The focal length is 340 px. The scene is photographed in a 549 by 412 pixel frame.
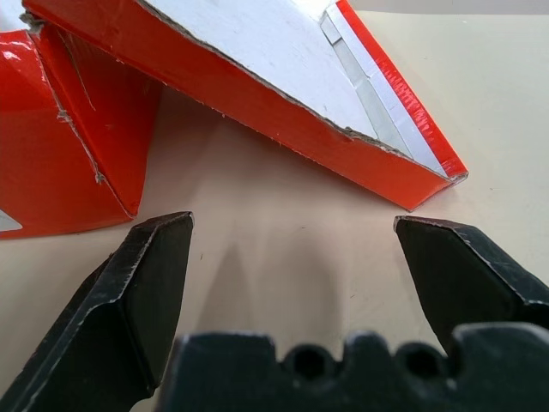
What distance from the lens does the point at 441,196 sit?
0.491ft

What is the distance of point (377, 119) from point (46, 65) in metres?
0.14

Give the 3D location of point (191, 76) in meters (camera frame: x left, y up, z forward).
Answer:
(0.019, 0.031, 0.080)

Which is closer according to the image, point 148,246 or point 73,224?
point 148,246

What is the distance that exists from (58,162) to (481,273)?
0.11 metres

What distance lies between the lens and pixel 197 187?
141 millimetres

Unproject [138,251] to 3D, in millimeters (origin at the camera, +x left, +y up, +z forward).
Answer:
(27, -9, 68)

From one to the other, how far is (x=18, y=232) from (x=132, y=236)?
0.08 meters

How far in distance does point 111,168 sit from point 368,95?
143 mm

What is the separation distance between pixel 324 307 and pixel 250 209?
0.155 feet

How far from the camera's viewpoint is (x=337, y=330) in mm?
110

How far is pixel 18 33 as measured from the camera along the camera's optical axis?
0.249 ft

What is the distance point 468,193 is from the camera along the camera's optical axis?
150 mm

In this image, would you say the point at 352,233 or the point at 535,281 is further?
the point at 352,233

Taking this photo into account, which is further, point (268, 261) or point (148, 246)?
point (268, 261)

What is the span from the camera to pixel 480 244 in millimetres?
69

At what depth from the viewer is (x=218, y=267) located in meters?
0.12

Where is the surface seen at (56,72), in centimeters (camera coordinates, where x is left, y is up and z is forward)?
(5.2, 3.2, 8.2)

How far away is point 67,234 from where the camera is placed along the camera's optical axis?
128 mm

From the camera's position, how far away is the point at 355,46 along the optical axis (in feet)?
0.71
